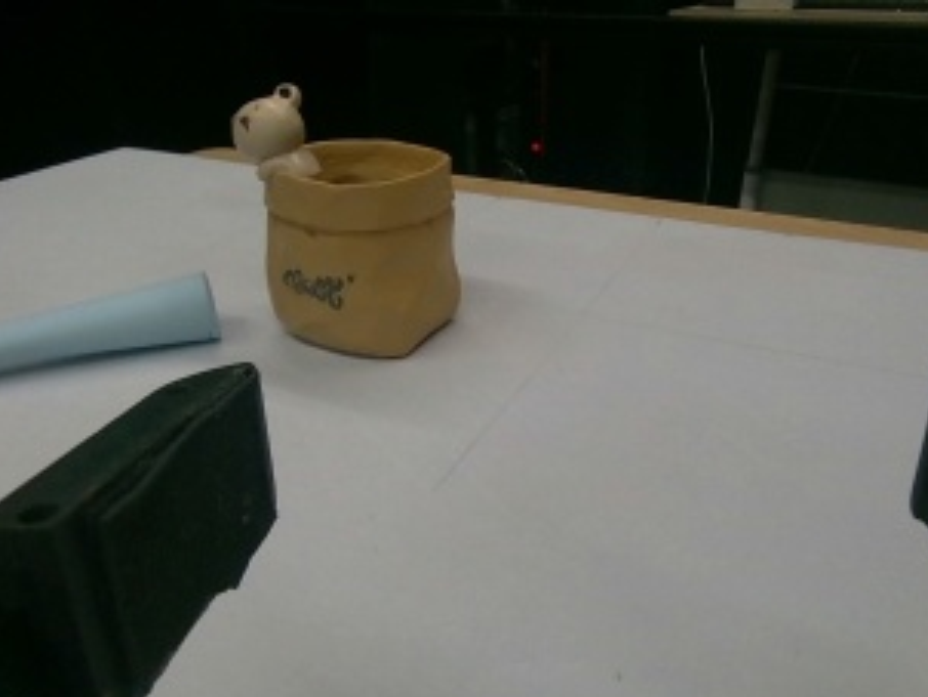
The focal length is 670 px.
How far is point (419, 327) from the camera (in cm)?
28.6
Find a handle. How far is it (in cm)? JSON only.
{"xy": [56, 333], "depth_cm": 27.9}
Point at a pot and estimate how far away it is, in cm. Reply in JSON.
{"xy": [361, 256], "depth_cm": 26.1}
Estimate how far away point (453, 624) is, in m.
0.171
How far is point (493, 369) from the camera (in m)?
0.279
